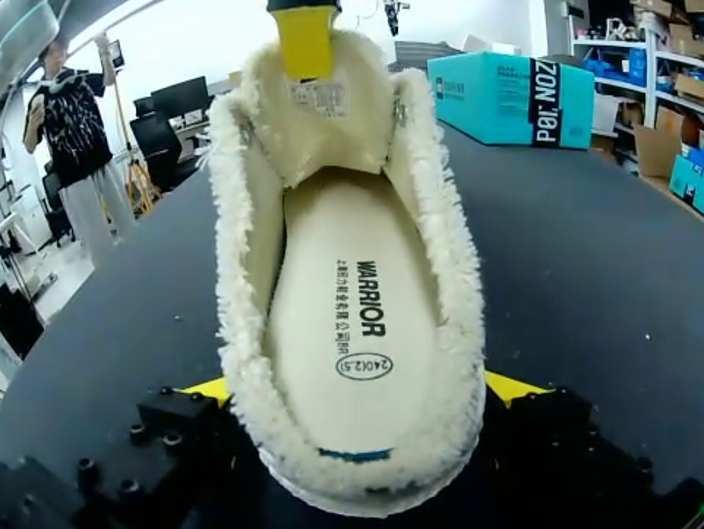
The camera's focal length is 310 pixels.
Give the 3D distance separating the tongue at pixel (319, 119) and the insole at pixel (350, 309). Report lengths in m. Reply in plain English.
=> ~0.082 m
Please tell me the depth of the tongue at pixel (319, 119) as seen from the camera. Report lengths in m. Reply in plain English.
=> 0.123 m.
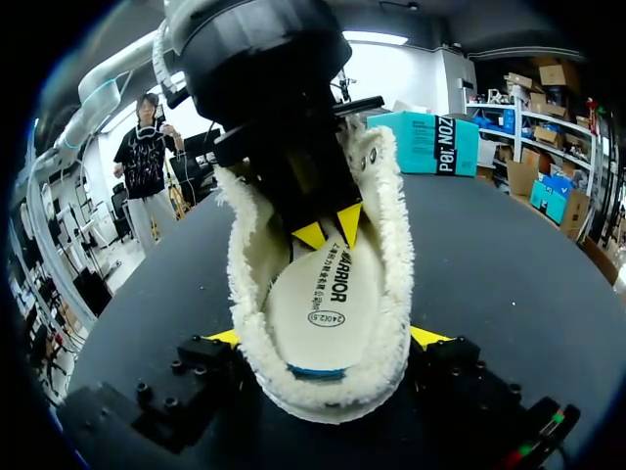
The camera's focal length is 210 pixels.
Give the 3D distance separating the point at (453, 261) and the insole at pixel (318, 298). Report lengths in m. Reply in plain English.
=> ~0.130 m
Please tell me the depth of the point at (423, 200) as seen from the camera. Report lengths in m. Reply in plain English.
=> 0.283 m.
